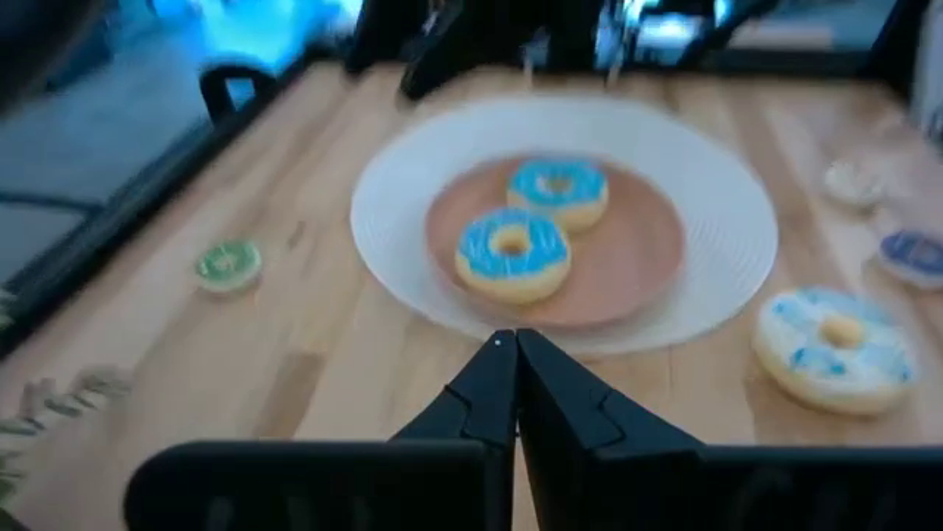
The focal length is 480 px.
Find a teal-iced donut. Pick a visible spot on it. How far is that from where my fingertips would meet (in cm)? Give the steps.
Where the fingertips would meet: at (519, 353), depth ≈ 11.0 cm
Teal-iced donut: at (557, 186), depth ≈ 38.4 cm
Ahead = object depth − fingertip depth = 38.4 − 11.0 = 27.4 cm
Right of the fingertips ≈ 5.6 cm
Down from the fingertips ≈ -8.6 cm
Straight-line distance = √(ahead² + right² + down²) = √(27.4² + 5.6² + (-8.6)²) = 29.3 cm
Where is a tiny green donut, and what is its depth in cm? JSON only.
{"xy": [230, 263], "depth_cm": 36.7}
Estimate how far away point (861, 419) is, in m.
0.270
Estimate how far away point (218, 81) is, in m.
0.592
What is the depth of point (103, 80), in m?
2.869
